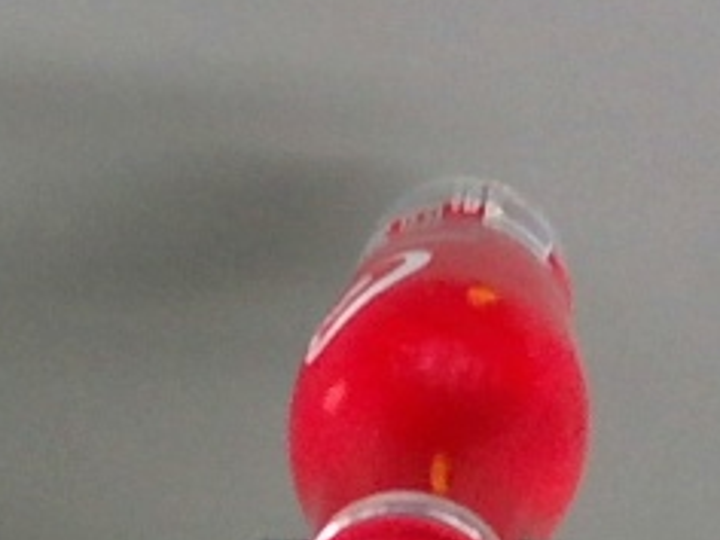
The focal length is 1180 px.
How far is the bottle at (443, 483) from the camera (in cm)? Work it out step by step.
Real span ~ 4.2 cm
Endpoints: (293, 477), (574, 490)
Span in the image = sqrt((574 - 293)**2 + (490 - 477)**2) = 281 px
Distance from the camera = focal length * real span / span in the image = 1180 * 4.2 / 281 = 17.6 cm
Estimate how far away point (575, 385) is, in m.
0.183
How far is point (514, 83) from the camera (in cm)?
47.7
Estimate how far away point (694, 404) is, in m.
0.519
